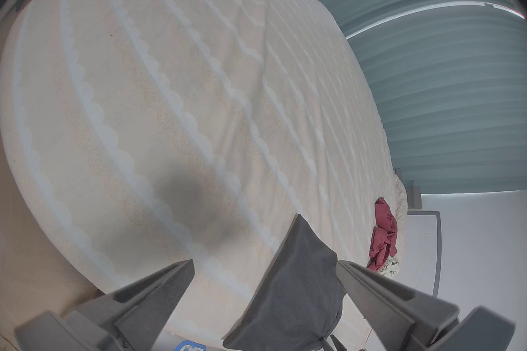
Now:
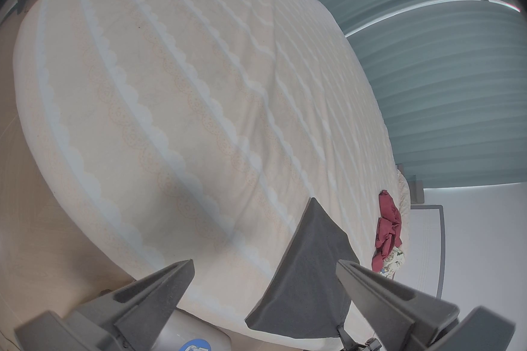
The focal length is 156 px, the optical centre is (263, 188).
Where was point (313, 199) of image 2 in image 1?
[299, 216]
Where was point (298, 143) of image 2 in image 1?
[285, 157]
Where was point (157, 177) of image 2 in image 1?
[124, 205]
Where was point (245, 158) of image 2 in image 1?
[222, 179]
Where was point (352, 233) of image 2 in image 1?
[344, 246]
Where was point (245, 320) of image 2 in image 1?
[223, 339]
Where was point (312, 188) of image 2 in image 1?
[300, 204]
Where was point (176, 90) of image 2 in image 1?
[144, 105]
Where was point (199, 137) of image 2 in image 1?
[169, 158]
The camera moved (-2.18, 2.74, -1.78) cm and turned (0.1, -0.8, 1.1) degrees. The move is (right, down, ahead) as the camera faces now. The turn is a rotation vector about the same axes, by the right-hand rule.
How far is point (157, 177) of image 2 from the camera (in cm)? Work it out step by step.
Match in image 1: (124, 205)
Lens distortion: too large to triangulate
Depth ≈ 12.7 cm
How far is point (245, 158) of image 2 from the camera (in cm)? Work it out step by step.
Match in image 1: (222, 179)
Lens distortion: small
Without the rotation = (222, 179) rotated by (-0.1, 0.8, -1.1) degrees = (224, 180)
Shift in y = 180 − 158 = 22 px
Pixels from centre = 180 − 188 = -8 px
Depth = (focal length × move down − pixels from centre × move ahead) ÷ shift = (156 × 2.74 − (-8) × (-1.78)) ÷ 22 = (427.44 − 14.24) ÷ 22 = 413.2 ÷ 22 = 18.8 cm
